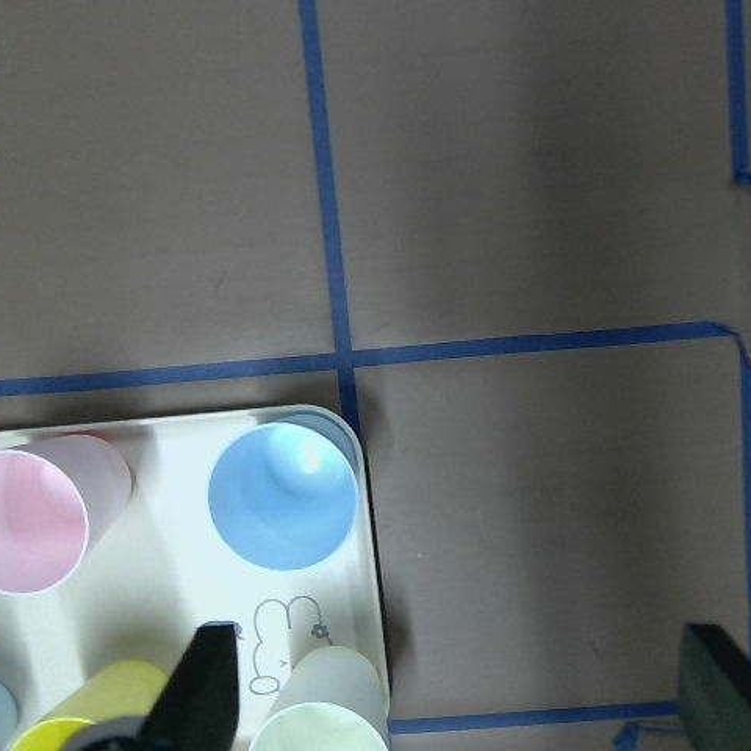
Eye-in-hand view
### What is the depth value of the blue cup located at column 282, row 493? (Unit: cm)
43.6 cm

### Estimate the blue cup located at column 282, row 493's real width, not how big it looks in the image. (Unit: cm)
7.7 cm

